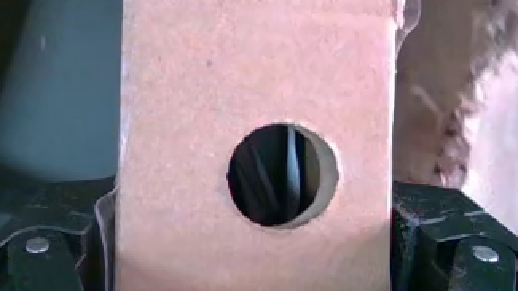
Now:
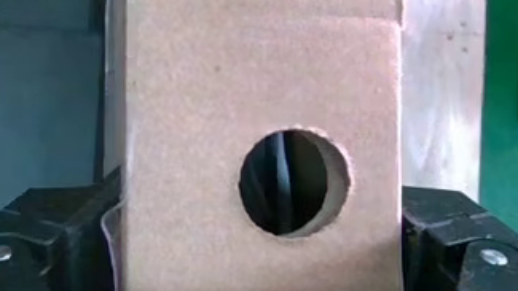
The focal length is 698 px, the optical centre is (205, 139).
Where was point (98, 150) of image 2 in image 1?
hidden
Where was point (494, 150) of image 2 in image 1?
out of view
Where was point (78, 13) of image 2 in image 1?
out of view
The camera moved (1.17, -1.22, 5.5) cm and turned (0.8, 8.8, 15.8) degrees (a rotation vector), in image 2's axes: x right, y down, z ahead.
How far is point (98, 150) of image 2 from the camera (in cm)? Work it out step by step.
Match in image 1: hidden, so can't triangulate
Depth ≈ 45.6 cm
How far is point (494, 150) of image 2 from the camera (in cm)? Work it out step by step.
Match in image 1: out of view, so can't triangulate
Depth ≈ 113.3 cm
